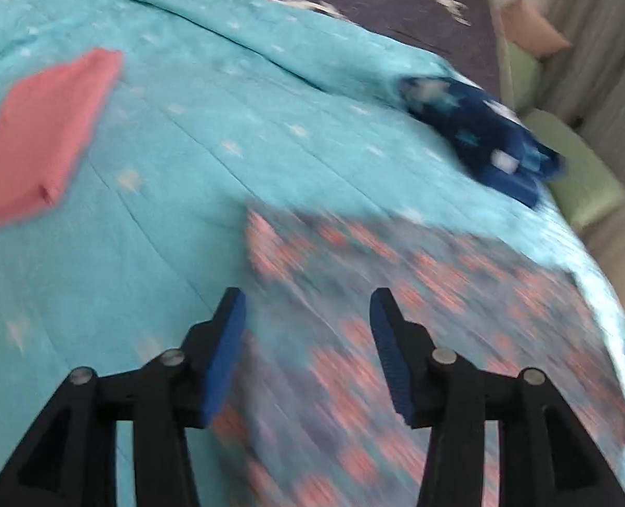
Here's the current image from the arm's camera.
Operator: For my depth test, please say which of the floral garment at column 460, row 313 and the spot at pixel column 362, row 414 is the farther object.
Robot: floral garment at column 460, row 313
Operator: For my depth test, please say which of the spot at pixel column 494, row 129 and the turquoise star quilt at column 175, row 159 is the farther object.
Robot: spot at pixel column 494, row 129
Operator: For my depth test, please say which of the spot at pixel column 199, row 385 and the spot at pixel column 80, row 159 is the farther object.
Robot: spot at pixel column 80, row 159
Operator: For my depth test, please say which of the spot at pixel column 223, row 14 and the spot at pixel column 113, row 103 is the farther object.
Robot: spot at pixel column 223, row 14
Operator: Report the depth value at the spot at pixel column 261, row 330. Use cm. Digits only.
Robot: 16.6
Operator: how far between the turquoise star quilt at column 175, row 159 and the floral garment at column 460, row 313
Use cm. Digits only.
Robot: 26.2
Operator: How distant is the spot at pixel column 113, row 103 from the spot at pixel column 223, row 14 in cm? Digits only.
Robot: 41.3
